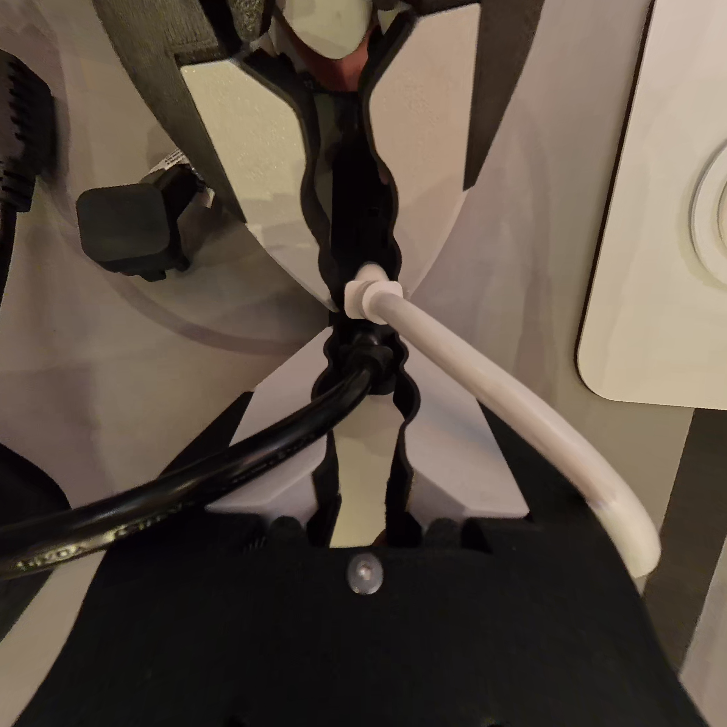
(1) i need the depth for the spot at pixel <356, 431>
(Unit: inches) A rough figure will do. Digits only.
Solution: 7
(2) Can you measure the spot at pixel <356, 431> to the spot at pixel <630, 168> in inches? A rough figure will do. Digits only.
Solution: 8
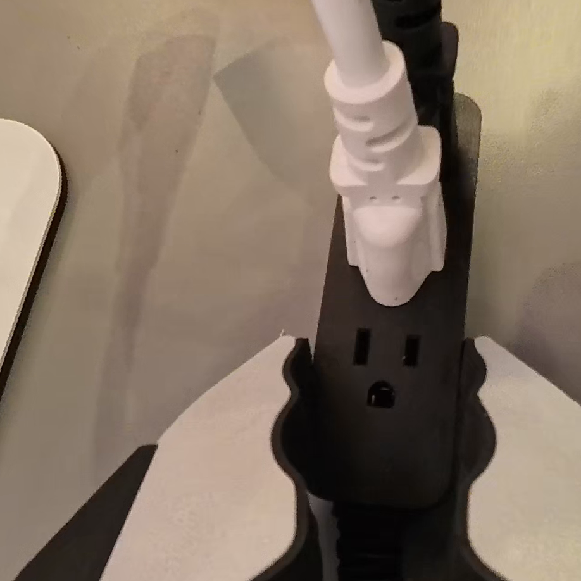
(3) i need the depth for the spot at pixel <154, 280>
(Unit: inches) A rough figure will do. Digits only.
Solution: 7
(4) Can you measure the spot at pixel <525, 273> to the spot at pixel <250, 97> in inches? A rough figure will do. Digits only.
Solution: 5
